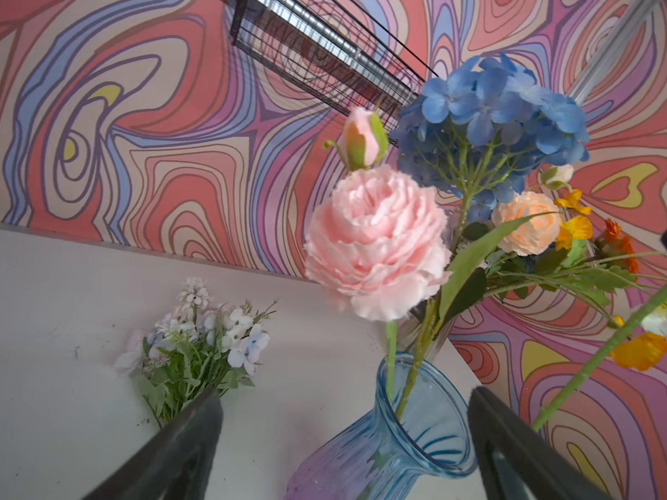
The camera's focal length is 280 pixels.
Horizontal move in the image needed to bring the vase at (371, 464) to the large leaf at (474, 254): right.
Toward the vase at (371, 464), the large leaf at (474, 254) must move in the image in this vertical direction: down.
